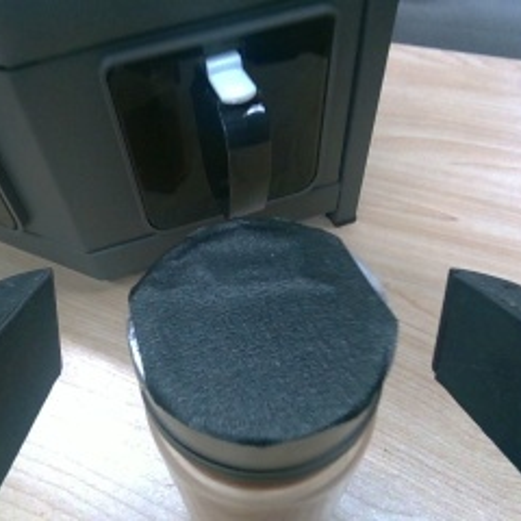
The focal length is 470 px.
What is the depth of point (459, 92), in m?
0.38
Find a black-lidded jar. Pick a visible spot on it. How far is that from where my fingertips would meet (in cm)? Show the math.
Where the fingertips would meet: at (243, 288), depth ≈ 11.2 cm
Black-lidded jar: at (265, 324), depth ≈ 12.1 cm
Forward = object depth - fingertip depth = 12.1 - 11.2 = 0.9 cm
Right of the fingertips ≈ 0.7 cm
Down from the fingertips ≈ 1.0 cm
Straight-line distance = √(forward² + right² + down²) = √(0.9² + 0.7² + 1.0²) = 1.5 cm
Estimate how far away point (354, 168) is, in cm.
25.1
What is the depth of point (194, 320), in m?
0.12
